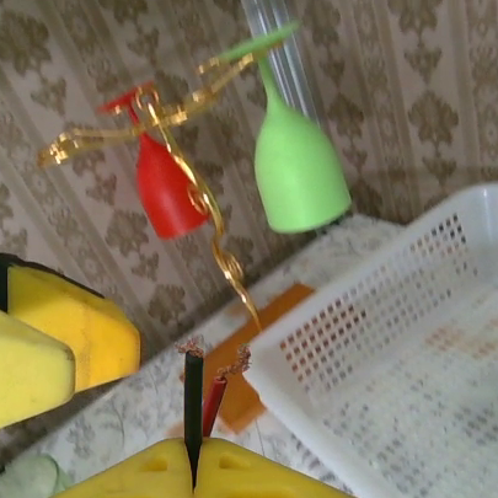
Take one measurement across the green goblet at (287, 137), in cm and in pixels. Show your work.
Real size ≈ 17.2 cm
Opposite edges: (257, 38), (315, 227)
Size in the image = √((315 - 257)² + (227 - 38)²) = 198 px
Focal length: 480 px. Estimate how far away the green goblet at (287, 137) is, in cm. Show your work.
Depth = focal length × real size / size in the image = 480 × 17.2 / 198 = 41.7 cm
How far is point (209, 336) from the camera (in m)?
0.68
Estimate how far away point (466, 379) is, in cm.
45.3
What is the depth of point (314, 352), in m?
0.48
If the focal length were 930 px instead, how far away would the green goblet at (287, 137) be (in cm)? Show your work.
Depth = focal length × real size / size in the image = 930 × 17.2 / 198 = 80.8 cm
